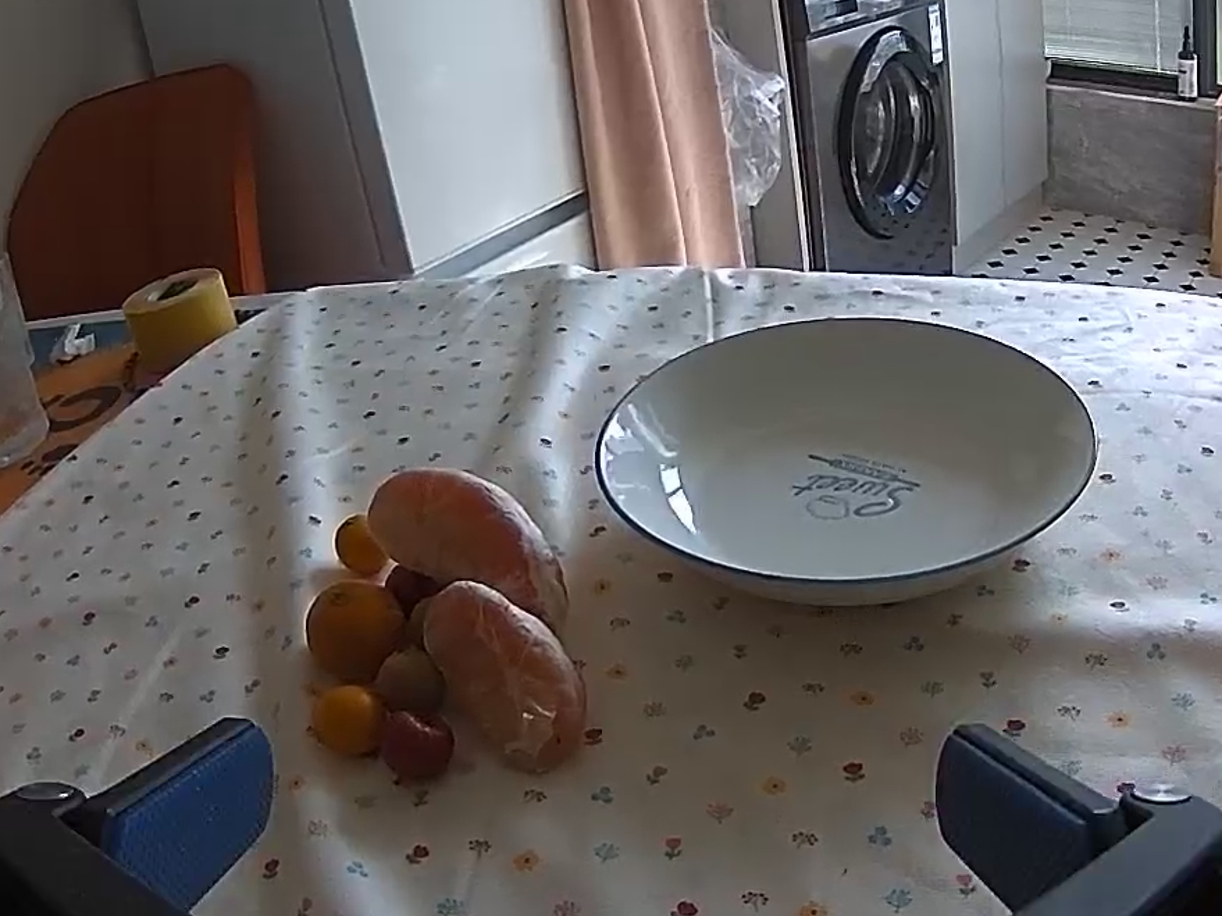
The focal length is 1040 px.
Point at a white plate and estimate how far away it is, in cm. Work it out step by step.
Location: (819, 462)
Endpoints: (597, 462), (1094, 462)
Apparent span = 1094 - 597 = 497 px
Physical span ~ 20.0 cm
Distance = focal length * physical span / apparent span = 1040 * 20.0 / 497 = 41.9 cm
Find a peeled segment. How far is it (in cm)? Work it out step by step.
Location: (502, 663)
Endpoints: (462, 711), (549, 630)
Apparent span = sqrt((549 - 462)**2 + (711 - 630)**2) = 119 px
Physical span ~ 4.2 cm
Distance = focal length * physical span / apparent span = 1040 * 4.2 / 119 = 36.7 cm
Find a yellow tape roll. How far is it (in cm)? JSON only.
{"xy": [186, 312], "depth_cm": 69.4}
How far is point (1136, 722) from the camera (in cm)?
30.3
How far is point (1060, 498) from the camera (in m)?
0.358
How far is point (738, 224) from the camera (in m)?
1.592
